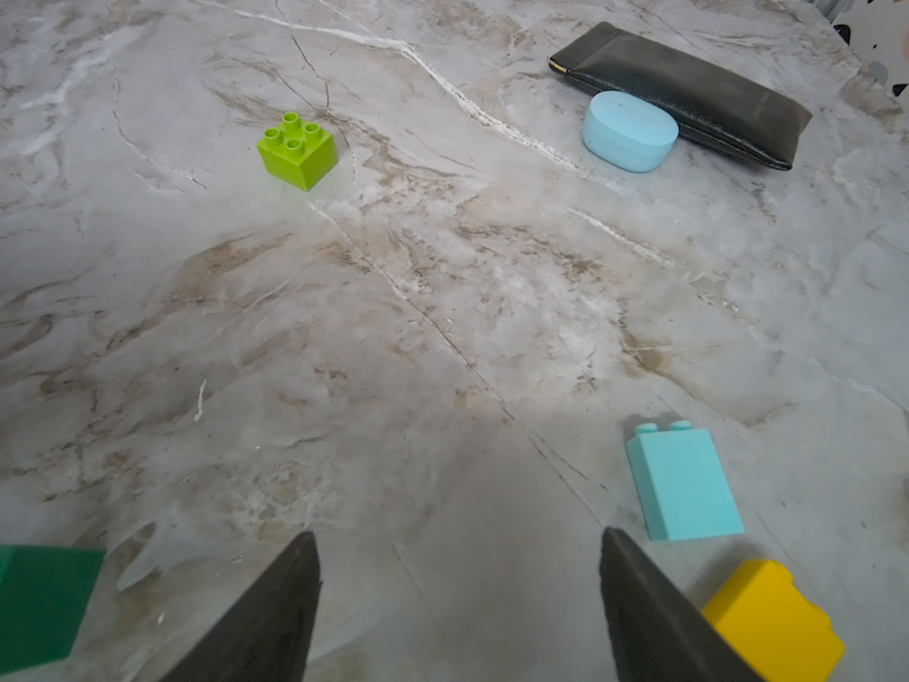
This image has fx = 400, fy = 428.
end effector aim correction toward the loose yellow brick at pixel (771, 623): 0.109 m to the right; 0.064 m down.
lateral move to align with the light blue brick at pixel (683, 486): 0.089 m to the right.
shift to point the gripper at the loose lime brick at pixel (296, 147): 0.097 m to the left; 0.071 m up.
the loose yellow brick at pixel (771, 623) axial distance ahead of gripper: 0.021 m.
gripper approach offset of the loose lime brick at pixel (296, 147): 0.181 m.
